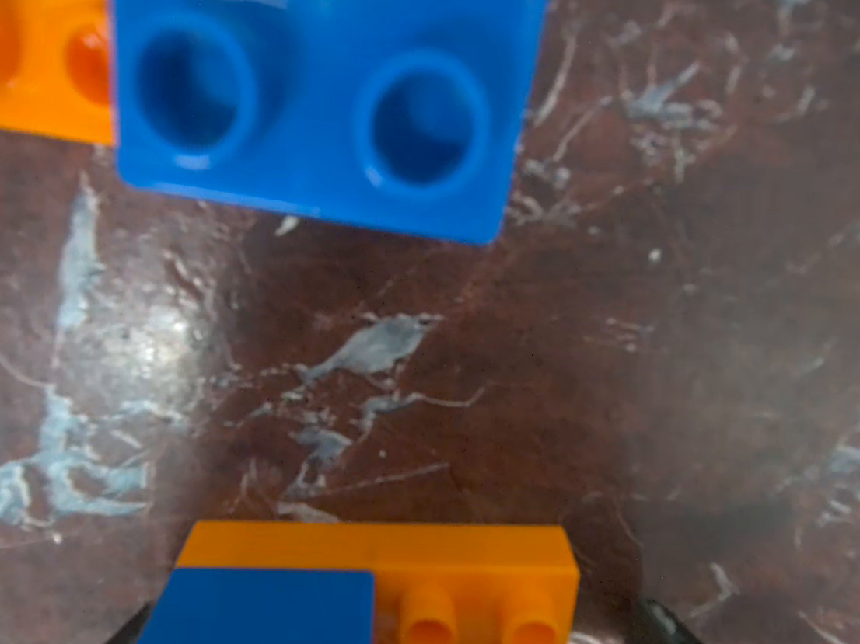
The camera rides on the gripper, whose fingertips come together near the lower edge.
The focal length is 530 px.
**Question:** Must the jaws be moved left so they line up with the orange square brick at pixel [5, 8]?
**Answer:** yes

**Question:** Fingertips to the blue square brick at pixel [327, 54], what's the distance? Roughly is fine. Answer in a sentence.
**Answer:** The Euclidean distance from the gripper fingertips to the blue square brick at pixel [327, 54] is 9 cm.

